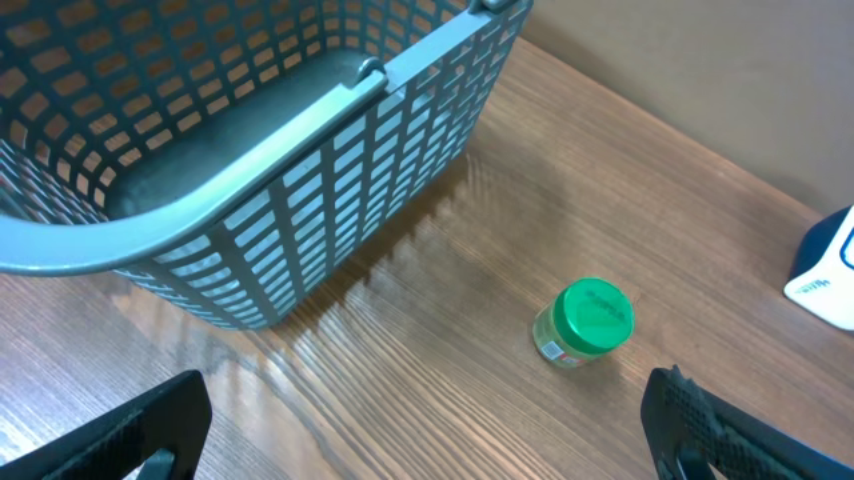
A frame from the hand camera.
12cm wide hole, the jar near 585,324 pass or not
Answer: yes
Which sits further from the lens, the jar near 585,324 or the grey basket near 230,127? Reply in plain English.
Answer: When the grey basket near 230,127 and the jar near 585,324 are compared by camera distance, the farther is the grey basket.
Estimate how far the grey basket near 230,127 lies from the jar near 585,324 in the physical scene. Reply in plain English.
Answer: In the real scene, the jar near 585,324 and the grey basket near 230,127 are separated by 44.0cm, point to point.
